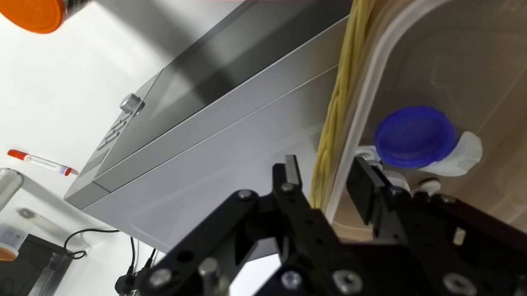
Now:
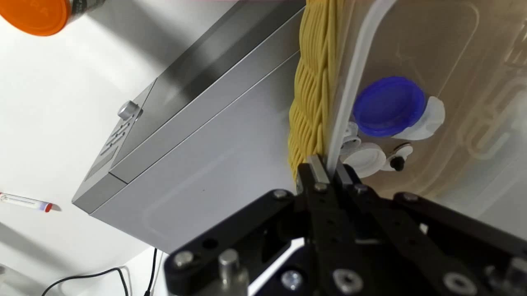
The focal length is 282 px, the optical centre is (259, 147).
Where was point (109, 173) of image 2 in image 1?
[93, 182]
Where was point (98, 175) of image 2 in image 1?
[87, 178]
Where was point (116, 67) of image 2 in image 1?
[124, 53]
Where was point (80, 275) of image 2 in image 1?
[97, 229]
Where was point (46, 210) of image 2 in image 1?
[65, 174]
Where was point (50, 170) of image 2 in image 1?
[67, 140]
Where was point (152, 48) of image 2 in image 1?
[159, 38]
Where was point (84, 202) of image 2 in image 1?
[74, 200]
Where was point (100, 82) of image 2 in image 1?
[109, 66]
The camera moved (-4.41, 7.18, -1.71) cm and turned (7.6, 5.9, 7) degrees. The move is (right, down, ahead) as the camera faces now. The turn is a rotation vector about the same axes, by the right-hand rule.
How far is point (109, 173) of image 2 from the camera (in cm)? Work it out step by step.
Same point in image 1: (93, 182)
Lens distortion: small
With the camera's turn undone = (93, 182) rotated by (-7.6, -5.9, -7) degrees = (54, 249)
Disparity in y = 249 - 173 = 76 px
Pixels from centre = 249 - 147 = 102 px
Depth = (focal length * move down - pixels from centre * move ahead) / disparity = (282 * 7.18 - 102 * (-1.71)) / 76 = (2024.76 - (-174.42)) / 76 = 2199.18 / 76 = 28.9 cm
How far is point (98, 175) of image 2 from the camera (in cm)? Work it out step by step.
Same point in image 1: (87, 178)
Lens distortion: small
With the camera's turn undone = (87, 178) rotated by (-7.6, -5.9, -7) degrees = (46, 245)
Disparity in y = 245 - 175 = 70 px
Pixels from centre = 245 - 147 = 98 px
Depth = (focal length * move down - pixels from centre * move ahead) / disparity = (282 * 7.18 - 98 * (-1.71)) / 70 = (2024.76 - (-167.58)) / 70 = 2192.34 / 70 = 31.3 cm
